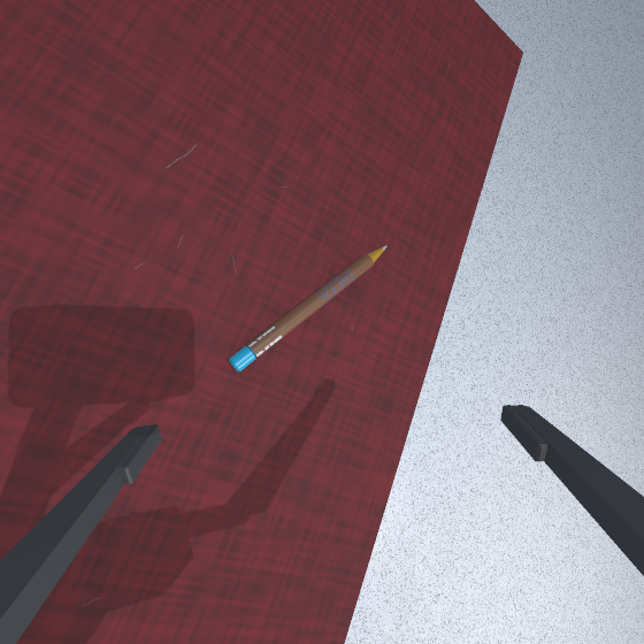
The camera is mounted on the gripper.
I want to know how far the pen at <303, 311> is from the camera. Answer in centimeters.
Roughly 17.6 cm from the viewpoint.
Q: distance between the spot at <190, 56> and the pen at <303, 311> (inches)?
Approximately 5.9 in.
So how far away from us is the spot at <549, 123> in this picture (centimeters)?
The camera is 128.6 cm from the spot at <549, 123>.
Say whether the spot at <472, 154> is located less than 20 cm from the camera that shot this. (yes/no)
no
